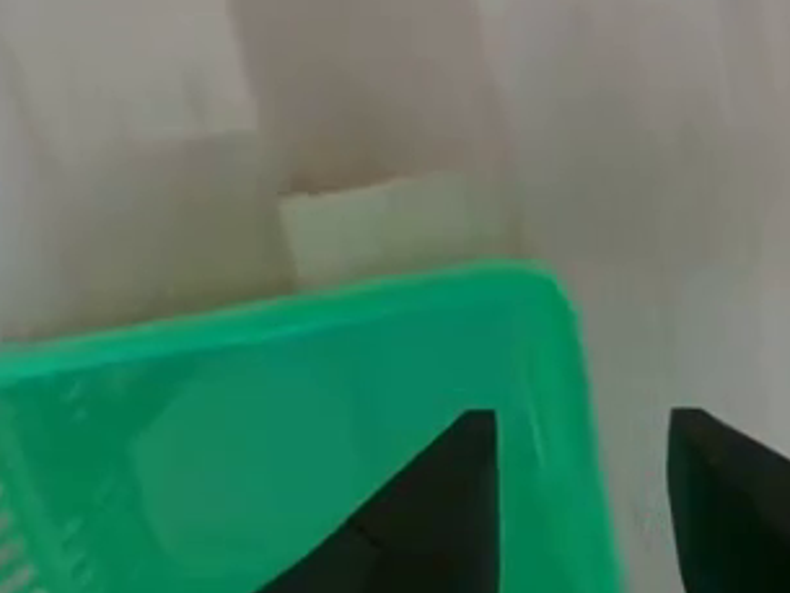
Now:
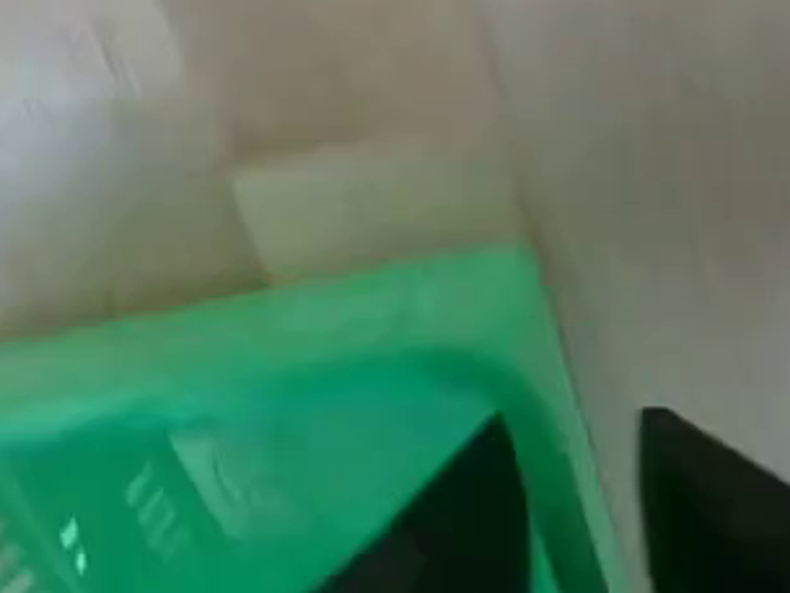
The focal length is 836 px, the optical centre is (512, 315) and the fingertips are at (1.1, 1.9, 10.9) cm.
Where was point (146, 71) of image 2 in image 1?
[224, 115]
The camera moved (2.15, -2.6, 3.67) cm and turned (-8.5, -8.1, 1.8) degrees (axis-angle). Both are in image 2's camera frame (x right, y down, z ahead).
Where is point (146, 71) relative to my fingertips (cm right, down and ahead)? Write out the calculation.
Same point in image 1: (224, 115)
Lens distortion: small
Corrected for the turn = (224, 115) rotated by (8.5, 8.1, -1.8) degrees = (333, -4)
Parallax in x = 333 - 146 = 187 px
Pixels from centre = 333 - 512 = -179 px
Depth = (focal length * move right - pixels from centre * move ahead) / parallax = (836 * 2.15 - (-179) * 3.67) / 187 = (1797.4 - (-656.93)) / 187 = 2454.33 / 187 = 13.1 cm
Right of the camera = (x - centre x) * depth / focal length = (146 - 512) * 13.1 / 836 = -5.7 cm
Down from the camera = (y - centre y) * depth / focal length = (71 - 315) * 13.1 / 836 = -3.8 cm
Offset = (right, down, depth) - fingertips = (-5.7, -3.8, 13.1) - (1.1, 1.9, 10.9) = (-6.8, -5.7, 2.2) cm
Would closing now pinch that exact spot? no
